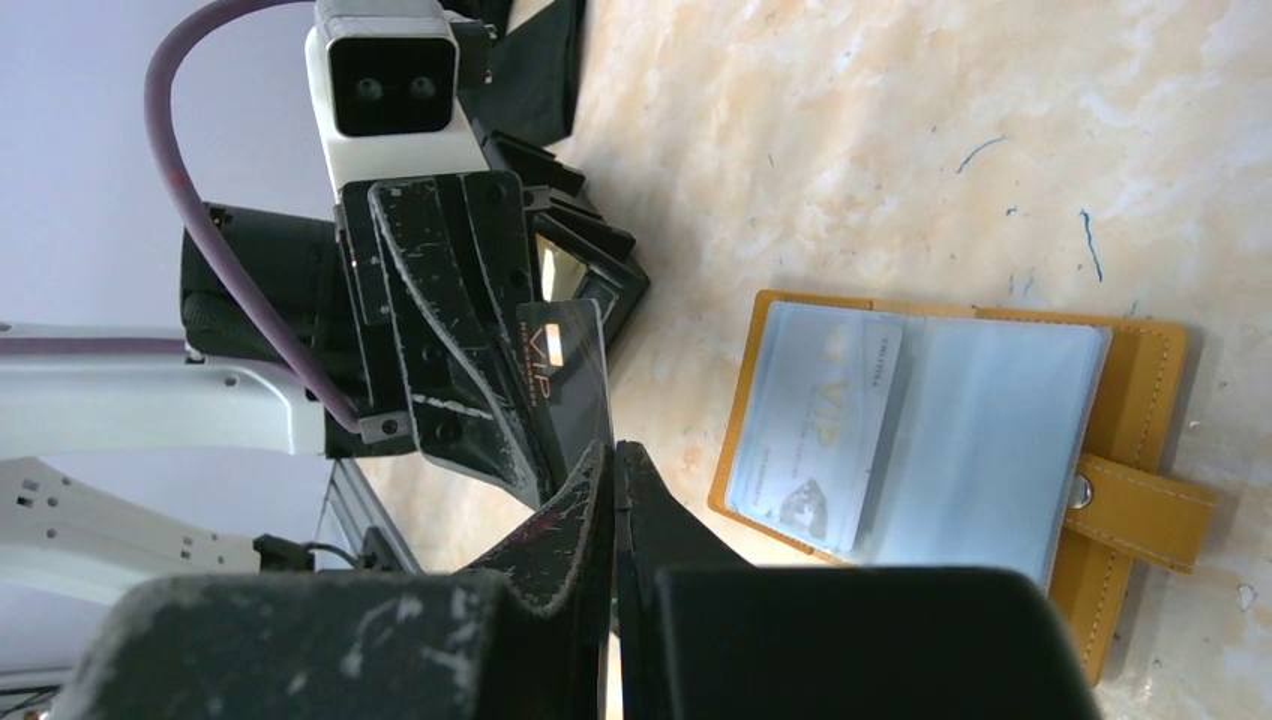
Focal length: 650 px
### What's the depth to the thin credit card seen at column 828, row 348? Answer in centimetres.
Approx. 26.0 cm

